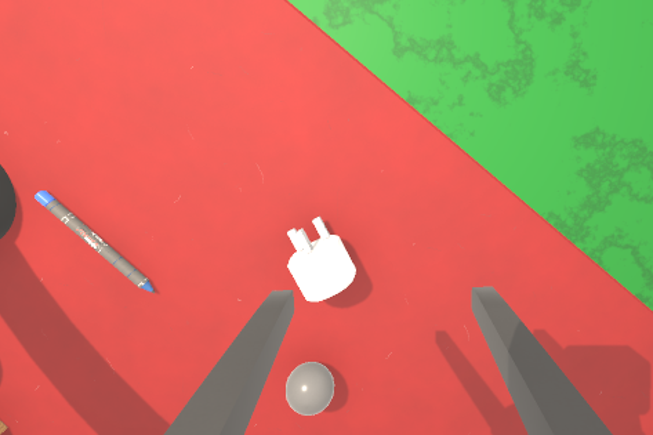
the ball near (309, 388) separation from fingertips (centimetres) = 21.2
remaining stroke from fingertips to the point at (425, 292) (centimetres) = 18.0
gripper tip distance to the charger near (320, 264) (centimetres) = 14.9
fingers-to-point at (355, 113) vertical offset, gripper frame (centimetres; count down as positive) = -6.5
fingertip plane to the pen near (93, 240) (centimetres) = 17.0
the pen near (93, 240) left-right relation to gripper = left
